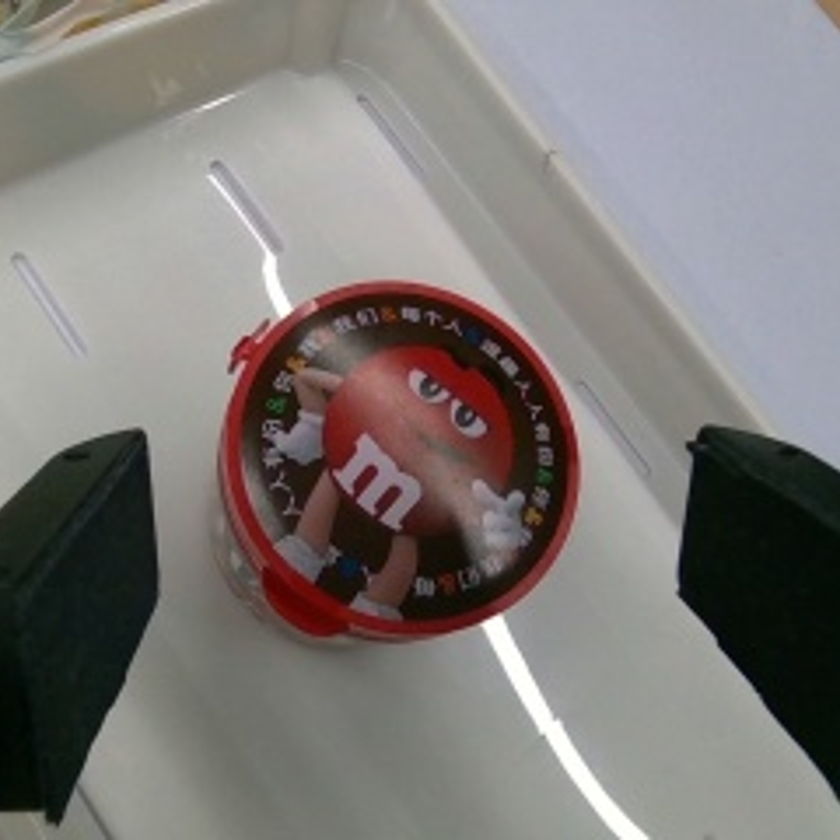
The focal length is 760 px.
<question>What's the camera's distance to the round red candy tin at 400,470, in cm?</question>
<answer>12.9 cm.</answer>
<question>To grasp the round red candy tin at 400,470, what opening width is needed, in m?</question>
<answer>0.064 m.</answer>
